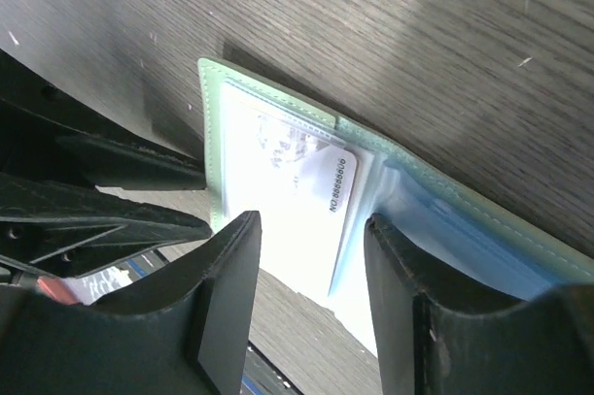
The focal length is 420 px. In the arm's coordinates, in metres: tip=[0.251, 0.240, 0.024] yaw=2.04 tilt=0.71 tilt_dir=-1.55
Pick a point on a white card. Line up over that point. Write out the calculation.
White card: at (291, 167)
Spot straight below the gripper: (324, 209)
Offset right in the picture ≈ -0.015 m
Offset up in the picture ≈ 0.013 m
Picture right, in the arm's axes = (cos(yaw), sin(yaw)) = (cos(2.04), sin(2.04)) = (-0.452, 0.892)
Picture up, in the arm's axes = (-sin(yaw), cos(yaw)) = (-0.892, -0.452)
Move = offset right * picture right + offset up * picture up = -0.015 * (-0.452, 0.892) + 0.013 * (-0.892, -0.452) = (-0.005, -0.019) m
New position = tip + move = (0.251, 0.240) + (-0.005, -0.019) = (0.246, 0.221) m
Distance to move = sqrt((-0.005)^2 + (-0.019)^2) = 0.01965 m
Lined up already (within 0.02 m)? 0.01965 < 0.02, so yes
